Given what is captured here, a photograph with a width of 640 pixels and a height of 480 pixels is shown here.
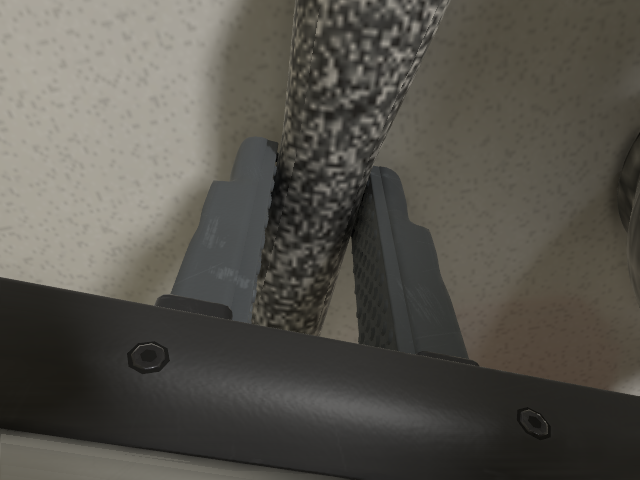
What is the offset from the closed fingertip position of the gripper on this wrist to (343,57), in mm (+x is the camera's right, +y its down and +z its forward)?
(7, -23, -40)

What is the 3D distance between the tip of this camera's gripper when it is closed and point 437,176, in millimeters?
63

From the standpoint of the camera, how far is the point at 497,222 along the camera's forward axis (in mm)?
203

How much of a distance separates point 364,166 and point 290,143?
0.80 inches

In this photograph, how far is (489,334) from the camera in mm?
232

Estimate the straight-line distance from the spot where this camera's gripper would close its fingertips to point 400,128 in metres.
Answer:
0.050

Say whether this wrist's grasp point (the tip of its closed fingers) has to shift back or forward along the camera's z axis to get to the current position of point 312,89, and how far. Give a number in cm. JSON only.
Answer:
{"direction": "back", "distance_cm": 3.3}

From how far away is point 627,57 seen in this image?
173 mm

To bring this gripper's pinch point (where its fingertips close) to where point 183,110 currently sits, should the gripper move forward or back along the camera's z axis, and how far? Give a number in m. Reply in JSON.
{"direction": "forward", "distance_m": 0.025}

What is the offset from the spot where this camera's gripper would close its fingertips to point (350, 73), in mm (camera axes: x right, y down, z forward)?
(8, -20, -38)

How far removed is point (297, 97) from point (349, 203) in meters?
0.031

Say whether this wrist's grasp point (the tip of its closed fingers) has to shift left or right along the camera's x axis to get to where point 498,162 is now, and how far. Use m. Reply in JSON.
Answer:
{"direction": "right", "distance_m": 0.070}

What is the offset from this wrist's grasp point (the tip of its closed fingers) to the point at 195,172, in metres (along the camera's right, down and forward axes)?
(-0.046, -0.008, 0.037)

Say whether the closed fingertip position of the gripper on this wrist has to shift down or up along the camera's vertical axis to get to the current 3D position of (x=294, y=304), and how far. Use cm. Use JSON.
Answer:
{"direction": "down", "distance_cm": 3.7}

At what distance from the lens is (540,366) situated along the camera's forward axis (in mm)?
242

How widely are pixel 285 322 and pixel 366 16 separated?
8.6 cm

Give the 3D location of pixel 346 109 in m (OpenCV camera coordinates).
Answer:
(0.006, -0.031, 0.118)

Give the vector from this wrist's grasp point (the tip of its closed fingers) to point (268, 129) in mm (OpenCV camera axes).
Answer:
(-18, -22, 30)

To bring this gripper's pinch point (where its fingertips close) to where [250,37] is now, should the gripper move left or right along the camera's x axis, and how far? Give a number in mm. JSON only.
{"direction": "left", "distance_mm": 22}

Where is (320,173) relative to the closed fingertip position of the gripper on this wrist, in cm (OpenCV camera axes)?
(0.1, 0.1, -2.4)
